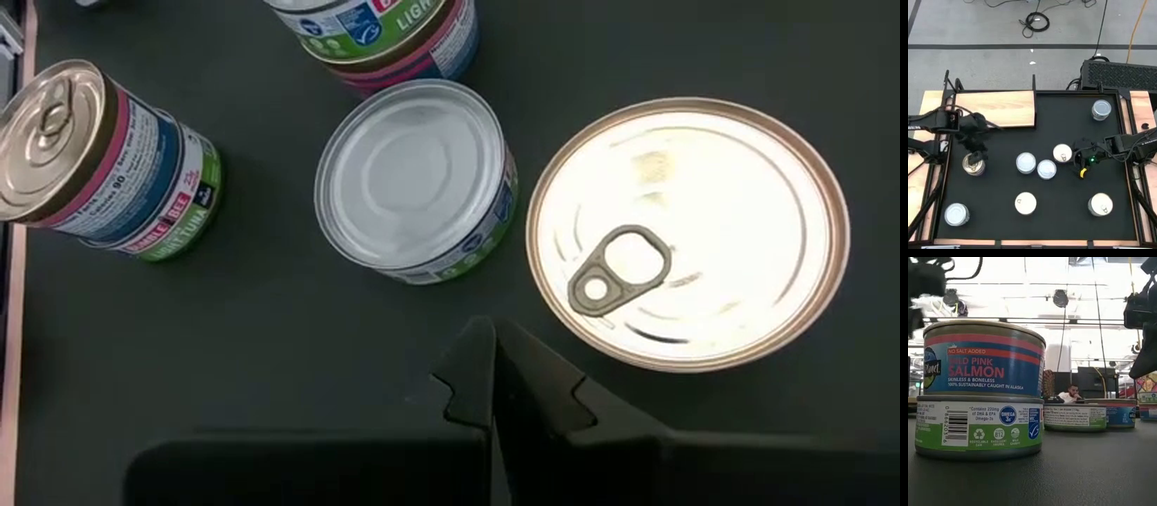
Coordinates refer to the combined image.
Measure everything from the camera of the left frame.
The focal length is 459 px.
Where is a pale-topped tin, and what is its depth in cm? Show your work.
Pixel: (412, 179)
Endpoints: (382, 273), (457, 83)
Size in the image = sqrt((457 - 382)^2 + (273 - 83)^2) = 204 px
True size ≈ 8.4 cm
Depth = focal length * true size / size in the image = 459 * 8.4 / 204 = 18.9 cm
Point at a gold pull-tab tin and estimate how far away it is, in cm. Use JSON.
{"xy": [688, 231], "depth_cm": 13.4}
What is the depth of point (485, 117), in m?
0.178
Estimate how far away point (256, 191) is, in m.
0.260
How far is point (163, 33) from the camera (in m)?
0.345
